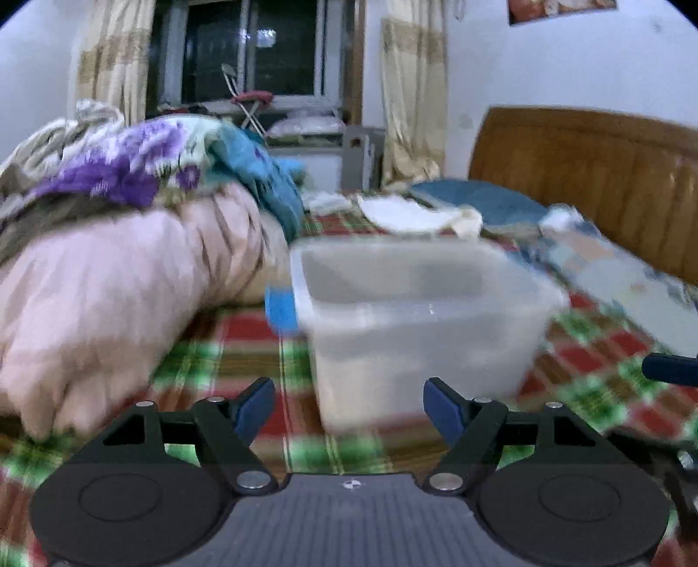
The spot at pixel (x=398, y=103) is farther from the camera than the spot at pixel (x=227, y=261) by 1.25 metres.
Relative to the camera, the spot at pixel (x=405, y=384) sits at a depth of 0.29 metres.
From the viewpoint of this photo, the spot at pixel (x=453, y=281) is 0.43 metres away.
